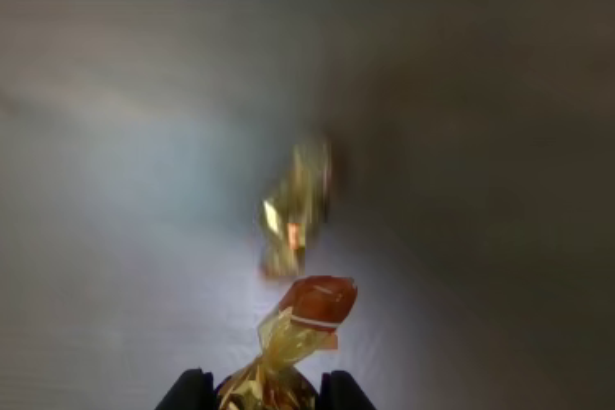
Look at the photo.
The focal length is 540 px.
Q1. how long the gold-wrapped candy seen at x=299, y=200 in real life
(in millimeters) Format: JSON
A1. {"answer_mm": 53}

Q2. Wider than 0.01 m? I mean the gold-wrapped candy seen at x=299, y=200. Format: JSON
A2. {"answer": true}

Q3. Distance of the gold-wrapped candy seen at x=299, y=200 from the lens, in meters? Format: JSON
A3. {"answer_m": 0.204}

